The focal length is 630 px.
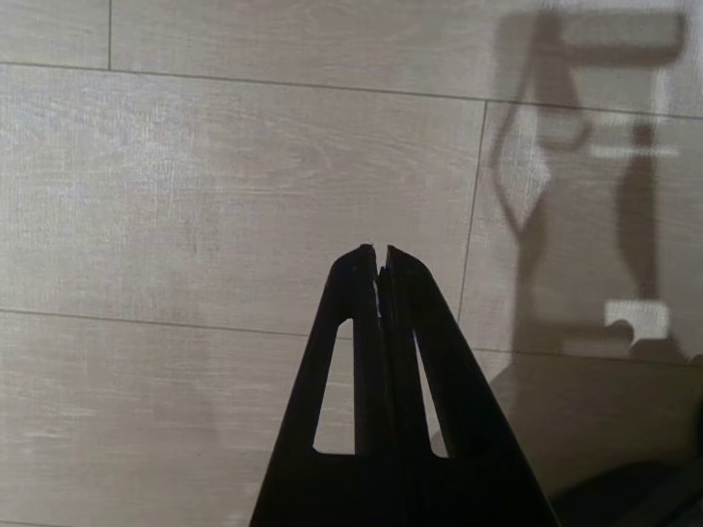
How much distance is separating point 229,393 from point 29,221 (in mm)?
215

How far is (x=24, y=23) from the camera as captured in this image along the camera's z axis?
0.471 metres

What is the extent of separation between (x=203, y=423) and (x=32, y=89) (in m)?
0.301

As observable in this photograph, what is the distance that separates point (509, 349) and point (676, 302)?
0.454 feet

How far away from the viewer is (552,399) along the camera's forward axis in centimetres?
53.1

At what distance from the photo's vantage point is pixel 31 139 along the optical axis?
1.594 ft

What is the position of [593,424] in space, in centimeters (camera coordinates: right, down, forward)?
(20.5, 13.7, 53.5)

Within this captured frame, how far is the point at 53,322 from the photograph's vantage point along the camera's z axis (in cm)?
51.0

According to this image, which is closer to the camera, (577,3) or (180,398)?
(577,3)

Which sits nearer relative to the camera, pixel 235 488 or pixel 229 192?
pixel 229 192

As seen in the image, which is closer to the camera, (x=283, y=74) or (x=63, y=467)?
(x=283, y=74)

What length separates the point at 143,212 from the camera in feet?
1.631

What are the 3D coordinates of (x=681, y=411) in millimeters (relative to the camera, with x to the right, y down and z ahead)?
(277, 125, 535)

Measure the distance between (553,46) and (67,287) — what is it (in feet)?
1.392

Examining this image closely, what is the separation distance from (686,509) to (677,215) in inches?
9.82

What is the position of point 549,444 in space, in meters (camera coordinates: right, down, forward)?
(0.168, 0.155, 0.538)

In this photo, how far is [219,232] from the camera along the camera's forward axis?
1.644ft

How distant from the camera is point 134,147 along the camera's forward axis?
1.603 feet

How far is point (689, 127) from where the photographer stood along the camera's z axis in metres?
0.495

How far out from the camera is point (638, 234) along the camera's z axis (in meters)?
0.509

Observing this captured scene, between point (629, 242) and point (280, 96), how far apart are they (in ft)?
0.976
